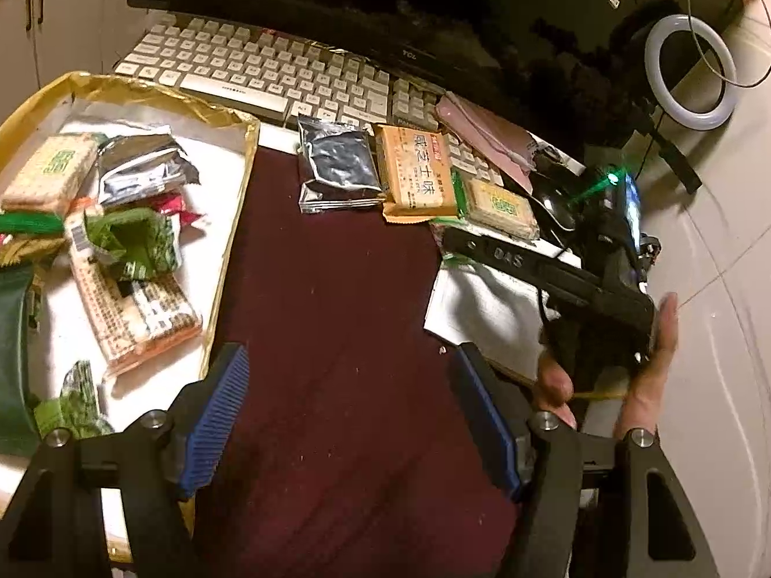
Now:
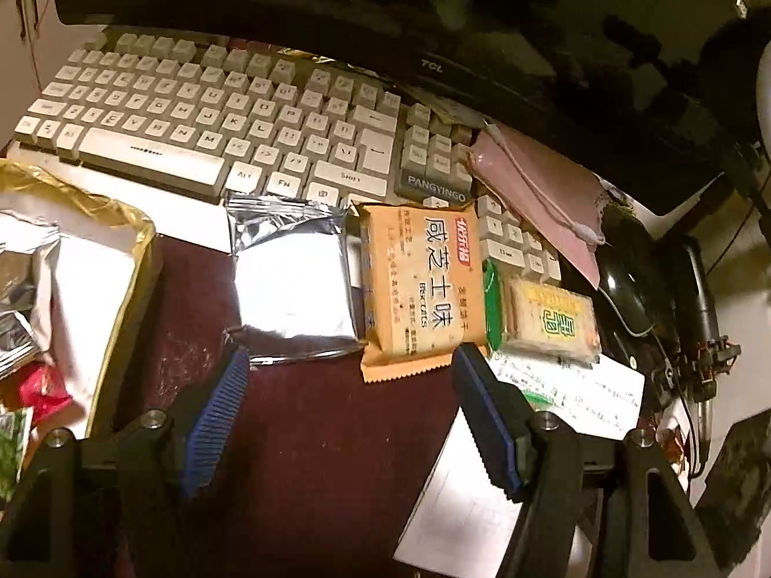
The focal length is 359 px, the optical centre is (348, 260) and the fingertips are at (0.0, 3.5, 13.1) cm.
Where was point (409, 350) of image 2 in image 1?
[411, 205]
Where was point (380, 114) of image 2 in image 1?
[377, 83]
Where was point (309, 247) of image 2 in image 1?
[350, 144]
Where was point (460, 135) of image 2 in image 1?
[428, 98]
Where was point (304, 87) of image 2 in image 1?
[328, 64]
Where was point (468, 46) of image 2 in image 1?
[434, 44]
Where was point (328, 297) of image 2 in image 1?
[364, 168]
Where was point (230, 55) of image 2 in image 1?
[277, 40]
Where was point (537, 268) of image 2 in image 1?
[486, 176]
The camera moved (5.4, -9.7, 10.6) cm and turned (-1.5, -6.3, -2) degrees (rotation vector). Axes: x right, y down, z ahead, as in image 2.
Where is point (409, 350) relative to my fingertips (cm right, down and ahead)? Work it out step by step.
Match in image 1: (411, 205)
Lens distortion: small
Corrected for the turn = (411, 205) rotated by (1.5, 6.3, 2) degrees = (455, 197)
Disparity in y = 197 - 350 = -153 px
Pixels from centre = 197 - 260 = -63 px
Depth = (focal length * move down - pixels from centre * move ahead) / disparity = (359 * (-9.7) - (-63) * 10.6) / (-153) = (-3482.3 - (-667.8)) / (-153) = -2814.5 / (-153) = 18.4 cm
Right of the camera ≈ 3.2 cm
Down from the camera ≈ 4.8 cm
Offset = (right, down, depth) - fingertips = (3.2, 4.8, 18.4) - (0.0, 3.5, 13.1) = (3.2, 1.3, 5.3) cm
Would the fingertips close on that exact spot? no
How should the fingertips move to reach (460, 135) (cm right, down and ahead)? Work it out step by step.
Match in image 1: (428, 98)
Lens distortion: too large to triangulate
Estimated depth ≈ 25.2 cm
Right of the camera ≈ 8.5 cm
Down from the camera ≈ -9.5 cm
Offset = (right, down, depth) - fingertips = (8.5, -9.5, 25.2) - (0.0, 3.5, 13.1) = (8.5, -13.0, 12.1) cm
Would the fingertips close on that exact spot? no
